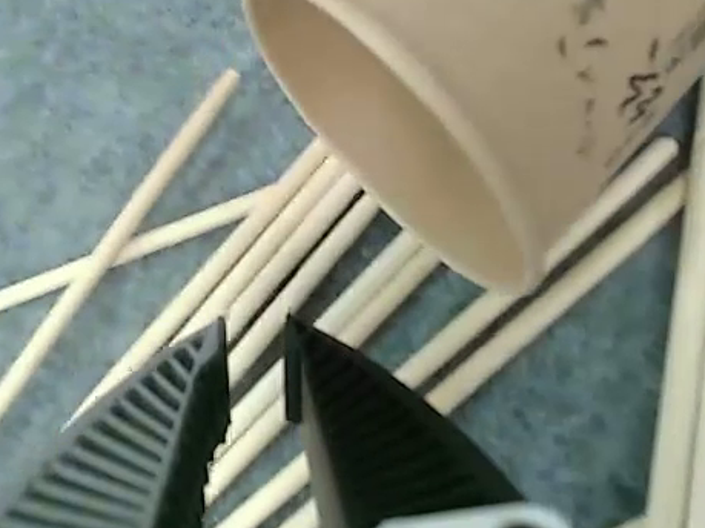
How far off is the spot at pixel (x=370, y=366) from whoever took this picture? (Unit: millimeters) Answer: 119 millimeters
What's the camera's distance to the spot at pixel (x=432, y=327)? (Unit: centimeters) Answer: 16.4 centimeters
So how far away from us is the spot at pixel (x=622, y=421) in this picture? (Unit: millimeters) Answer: 148 millimeters
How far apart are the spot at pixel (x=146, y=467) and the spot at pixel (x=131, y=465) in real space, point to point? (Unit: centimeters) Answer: 0.2 centimeters
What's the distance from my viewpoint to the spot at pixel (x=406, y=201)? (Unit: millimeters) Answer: 152 millimeters
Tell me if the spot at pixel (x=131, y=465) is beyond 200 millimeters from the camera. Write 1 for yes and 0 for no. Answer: 0
